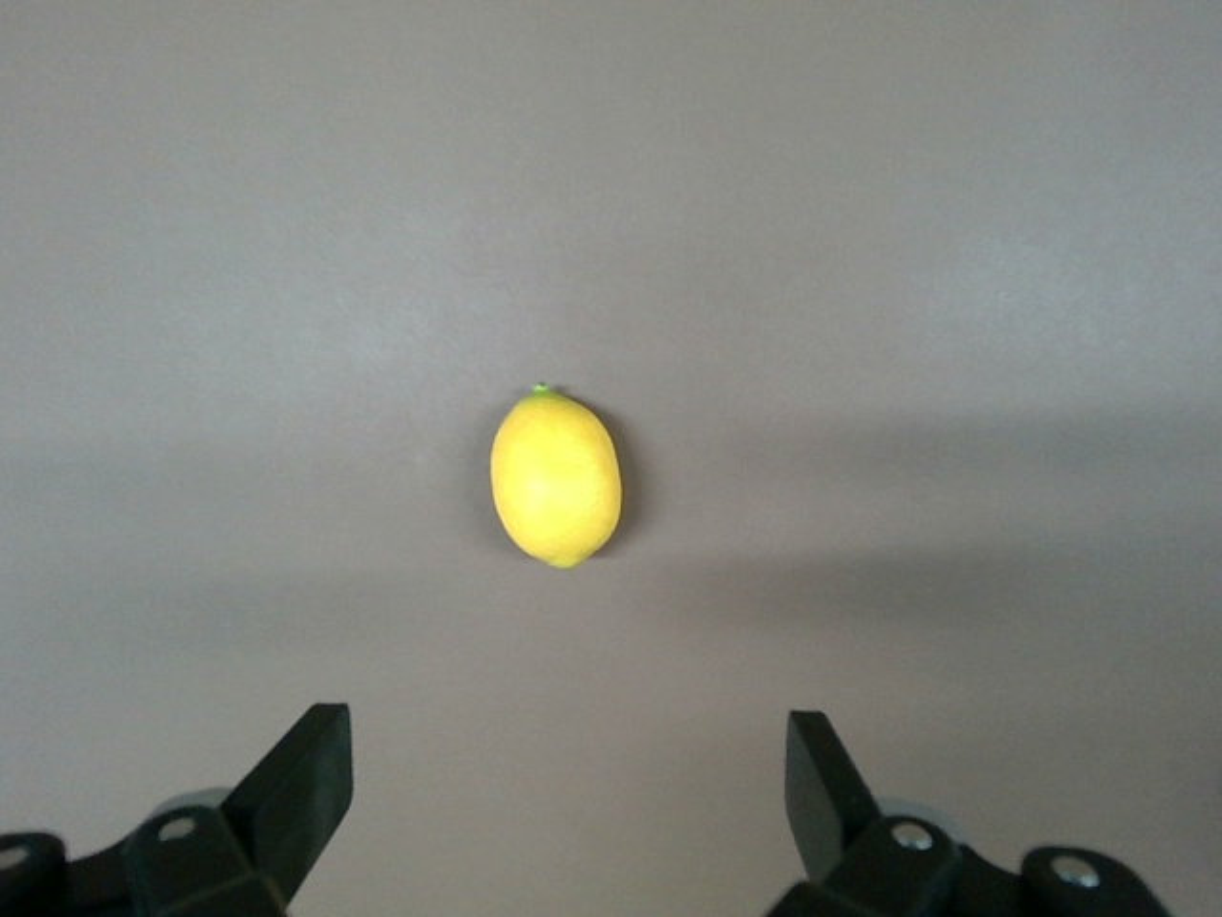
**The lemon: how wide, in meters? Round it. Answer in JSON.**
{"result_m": 0.08}

